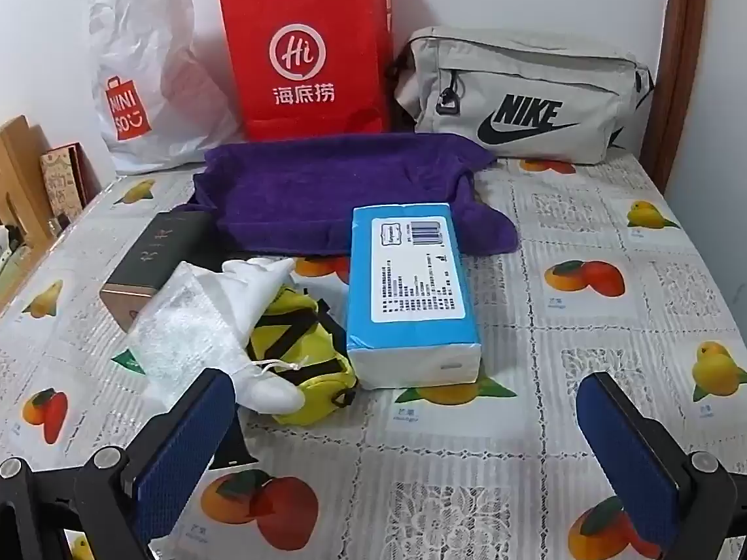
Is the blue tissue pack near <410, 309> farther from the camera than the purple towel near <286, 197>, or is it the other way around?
the purple towel
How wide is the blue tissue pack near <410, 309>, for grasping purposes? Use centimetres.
approx. 8.7 centimetres
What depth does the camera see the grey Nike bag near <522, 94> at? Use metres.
approx. 0.501 metres
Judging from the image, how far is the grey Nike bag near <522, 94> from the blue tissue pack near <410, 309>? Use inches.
approx. 14.8 inches
